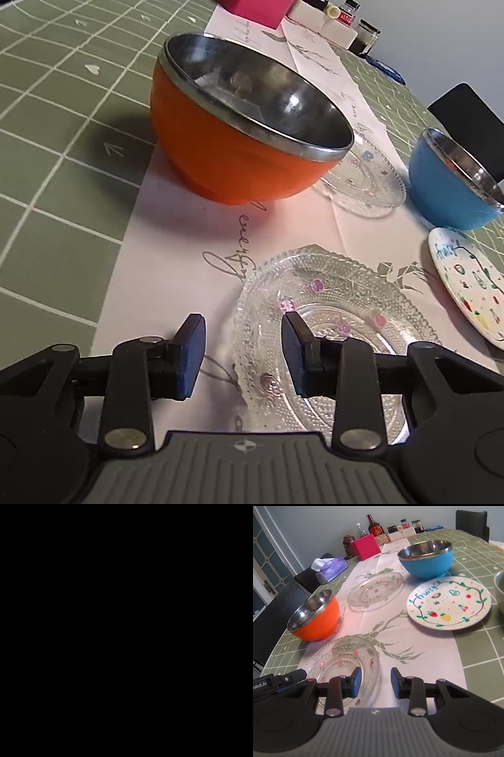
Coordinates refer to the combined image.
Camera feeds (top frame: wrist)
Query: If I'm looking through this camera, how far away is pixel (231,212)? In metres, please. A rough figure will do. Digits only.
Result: 0.25
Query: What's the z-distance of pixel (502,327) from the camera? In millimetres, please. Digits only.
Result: 328
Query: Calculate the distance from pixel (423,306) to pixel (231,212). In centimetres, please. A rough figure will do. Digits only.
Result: 16
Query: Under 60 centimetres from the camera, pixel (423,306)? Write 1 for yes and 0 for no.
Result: 1
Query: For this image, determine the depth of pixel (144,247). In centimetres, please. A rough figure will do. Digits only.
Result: 20
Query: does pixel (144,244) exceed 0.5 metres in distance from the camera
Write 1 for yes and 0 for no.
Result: 0
